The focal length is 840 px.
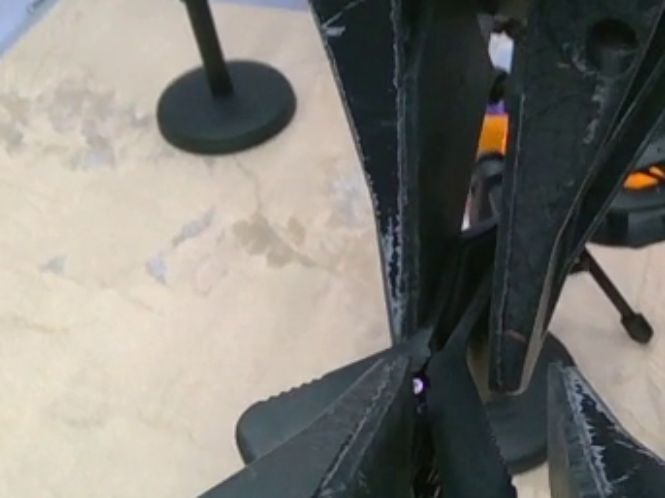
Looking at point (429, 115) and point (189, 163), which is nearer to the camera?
point (429, 115)

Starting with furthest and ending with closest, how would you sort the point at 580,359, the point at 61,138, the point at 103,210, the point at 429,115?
the point at 61,138 > the point at 103,210 > the point at 580,359 > the point at 429,115

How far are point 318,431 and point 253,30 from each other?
0.73m

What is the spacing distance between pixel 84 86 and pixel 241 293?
295 millimetres

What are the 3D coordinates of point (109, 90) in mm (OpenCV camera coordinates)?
(-182, -135, 765)

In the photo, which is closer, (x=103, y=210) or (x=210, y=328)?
(x=210, y=328)

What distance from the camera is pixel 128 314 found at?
58.7 cm

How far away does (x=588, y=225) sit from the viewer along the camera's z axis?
0.475ft

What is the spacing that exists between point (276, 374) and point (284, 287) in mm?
70

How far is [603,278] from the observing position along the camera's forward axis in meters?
0.49

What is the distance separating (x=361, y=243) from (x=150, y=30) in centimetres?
35.1

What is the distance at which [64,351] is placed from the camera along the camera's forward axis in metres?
0.57

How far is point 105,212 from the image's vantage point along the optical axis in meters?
0.66

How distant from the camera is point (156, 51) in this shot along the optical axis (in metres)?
0.80

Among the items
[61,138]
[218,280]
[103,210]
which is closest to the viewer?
[218,280]

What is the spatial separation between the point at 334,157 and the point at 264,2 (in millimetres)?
271

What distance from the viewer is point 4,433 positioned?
539 millimetres

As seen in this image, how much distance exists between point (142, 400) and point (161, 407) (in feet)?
0.05

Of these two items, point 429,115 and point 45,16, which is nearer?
point 429,115

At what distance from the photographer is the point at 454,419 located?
14.6 cm

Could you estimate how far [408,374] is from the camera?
14.0cm

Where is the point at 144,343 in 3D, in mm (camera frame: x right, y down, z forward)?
(-114, 60, 568)

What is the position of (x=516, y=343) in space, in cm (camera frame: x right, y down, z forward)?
(3.5, 1.8, 15.3)
